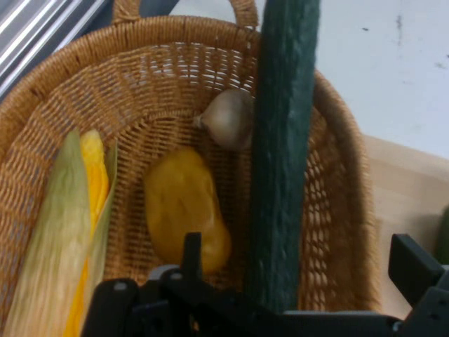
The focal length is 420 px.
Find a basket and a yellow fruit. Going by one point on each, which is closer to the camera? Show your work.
Basket: at (135, 80), depth ≈ 35.9 cm
Yellow fruit: at (181, 200), depth ≈ 29.9 cm
Comparison: 29.9 < 35.9
Closer to the camera: yellow fruit
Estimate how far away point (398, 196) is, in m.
0.353
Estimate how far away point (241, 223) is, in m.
0.332
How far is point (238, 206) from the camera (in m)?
0.338
